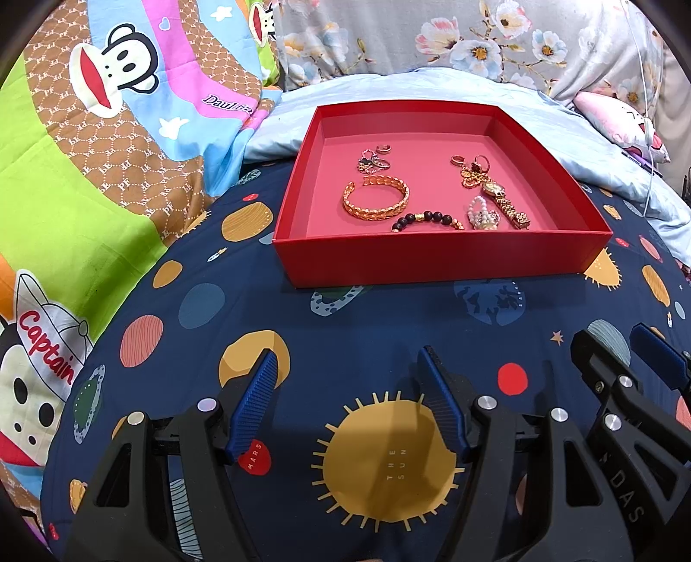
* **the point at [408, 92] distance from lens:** 23.8 inches.
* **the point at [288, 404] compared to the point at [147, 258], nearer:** The point at [288, 404].
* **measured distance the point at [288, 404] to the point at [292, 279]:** 3.1 inches.
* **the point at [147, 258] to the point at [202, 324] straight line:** 5.5 inches.
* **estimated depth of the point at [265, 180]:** 12.5 inches.
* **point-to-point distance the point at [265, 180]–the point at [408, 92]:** 22.7 inches.
